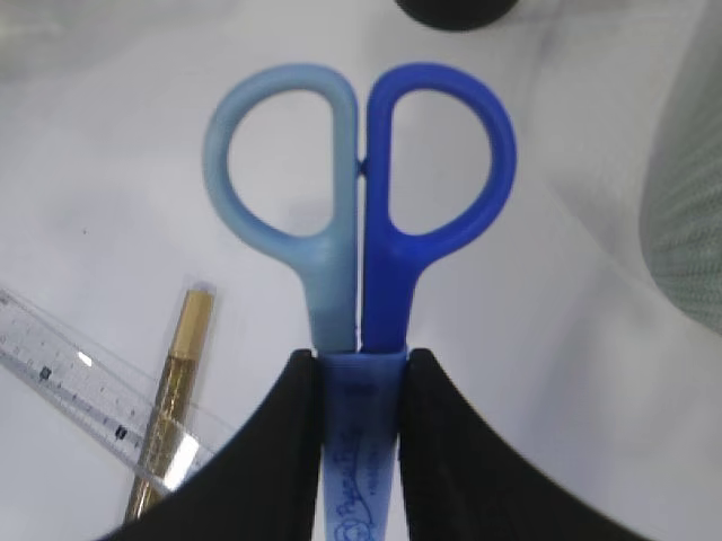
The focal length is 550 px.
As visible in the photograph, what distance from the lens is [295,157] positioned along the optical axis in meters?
0.288

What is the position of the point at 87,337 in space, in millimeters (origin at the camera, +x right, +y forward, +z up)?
(-139, 282, -45)

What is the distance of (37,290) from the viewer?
0.940 ft

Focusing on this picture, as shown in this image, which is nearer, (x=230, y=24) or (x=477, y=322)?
(x=477, y=322)

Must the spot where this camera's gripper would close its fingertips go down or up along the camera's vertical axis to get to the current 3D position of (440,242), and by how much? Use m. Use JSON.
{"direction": "up", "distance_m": 0.027}

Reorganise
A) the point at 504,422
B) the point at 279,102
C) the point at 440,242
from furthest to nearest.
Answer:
the point at 279,102
the point at 504,422
the point at 440,242

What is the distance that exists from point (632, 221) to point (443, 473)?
9.33 inches

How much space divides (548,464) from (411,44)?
219 mm

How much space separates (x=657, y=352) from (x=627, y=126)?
0.365 feet

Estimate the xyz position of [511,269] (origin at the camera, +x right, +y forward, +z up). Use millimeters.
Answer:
(73, 274, -10)

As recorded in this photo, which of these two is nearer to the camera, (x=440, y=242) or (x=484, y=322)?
(x=440, y=242)

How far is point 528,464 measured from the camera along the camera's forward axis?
0.076 m

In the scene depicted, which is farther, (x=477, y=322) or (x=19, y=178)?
(x=19, y=178)

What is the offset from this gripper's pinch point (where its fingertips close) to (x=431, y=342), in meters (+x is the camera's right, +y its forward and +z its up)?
(0.035, 0.150, -0.020)

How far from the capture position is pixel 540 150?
280mm

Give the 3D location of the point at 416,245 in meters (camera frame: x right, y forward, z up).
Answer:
(0.010, 0.103, 0.001)

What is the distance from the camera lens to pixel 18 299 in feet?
0.940

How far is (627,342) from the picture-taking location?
0.873ft

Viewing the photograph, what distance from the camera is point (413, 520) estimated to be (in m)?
0.102

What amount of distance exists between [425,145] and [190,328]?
148mm

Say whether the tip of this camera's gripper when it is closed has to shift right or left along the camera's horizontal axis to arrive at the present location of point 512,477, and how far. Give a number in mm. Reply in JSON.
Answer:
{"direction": "right", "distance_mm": 21}

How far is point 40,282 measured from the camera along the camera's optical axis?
287mm

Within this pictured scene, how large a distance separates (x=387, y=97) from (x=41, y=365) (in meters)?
0.263

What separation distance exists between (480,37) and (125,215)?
206mm

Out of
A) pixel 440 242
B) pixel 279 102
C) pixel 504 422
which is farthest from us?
pixel 279 102

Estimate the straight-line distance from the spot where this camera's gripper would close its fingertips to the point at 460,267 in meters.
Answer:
0.163

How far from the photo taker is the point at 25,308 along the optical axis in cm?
28.5
